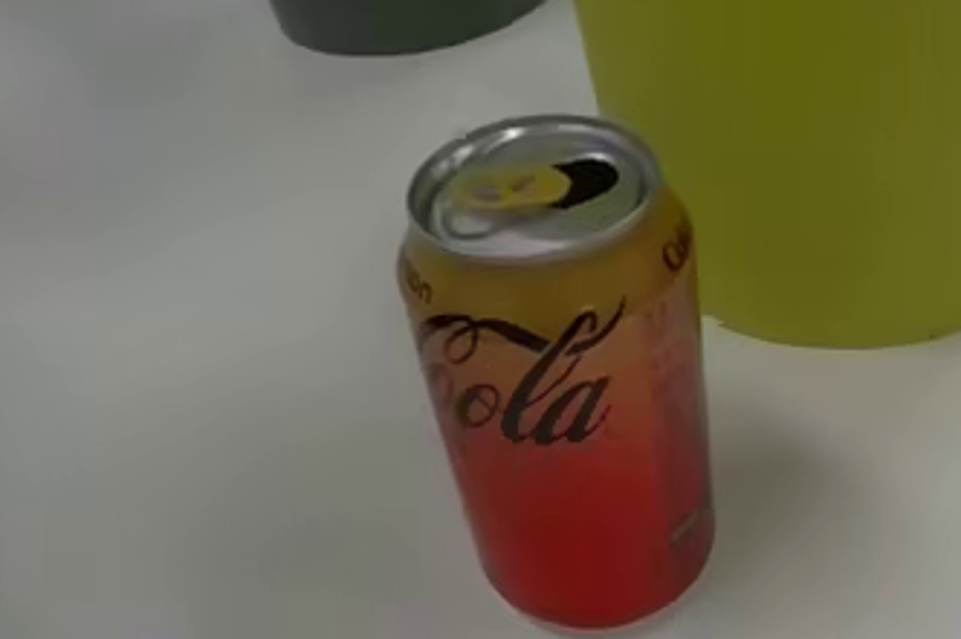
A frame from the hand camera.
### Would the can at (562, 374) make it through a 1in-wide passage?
Nope.

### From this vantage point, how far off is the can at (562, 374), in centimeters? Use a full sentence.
From where the picture was taken, the can at (562, 374) is about 24.4cm away.

